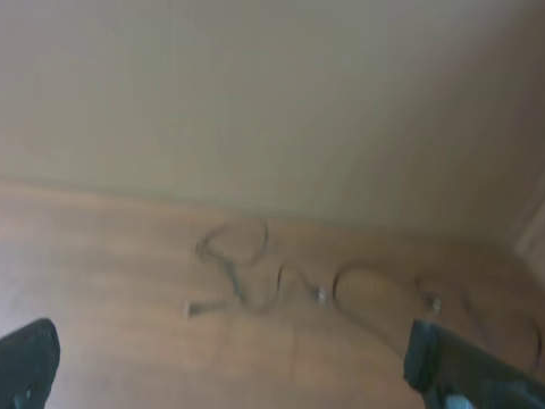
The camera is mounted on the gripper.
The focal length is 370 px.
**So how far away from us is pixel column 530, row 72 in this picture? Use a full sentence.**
The distance between the camera and pixel column 530, row 72 comes out to 25.8 inches.

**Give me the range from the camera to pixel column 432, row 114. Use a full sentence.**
The range from the camera to pixel column 432, row 114 is 27.6 inches.

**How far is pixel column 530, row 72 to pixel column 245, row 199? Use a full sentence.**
The distance of pixel column 530, row 72 from pixel column 245, row 199 is about 22.0 inches.

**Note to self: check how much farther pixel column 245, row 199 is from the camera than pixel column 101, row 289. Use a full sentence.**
The distance from the camera to pixel column 245, row 199 exceeds that to pixel column 101, row 289 by 9.1 inches.

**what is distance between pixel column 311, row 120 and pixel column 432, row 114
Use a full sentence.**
Going straight from pixel column 311, row 120 to pixel column 432, row 114 covers 8.5 inches.

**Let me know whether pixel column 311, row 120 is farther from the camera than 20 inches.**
Yes

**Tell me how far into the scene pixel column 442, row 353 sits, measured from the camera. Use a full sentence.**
The estimated depth of pixel column 442, row 353 from the camera is 3.3 inches.

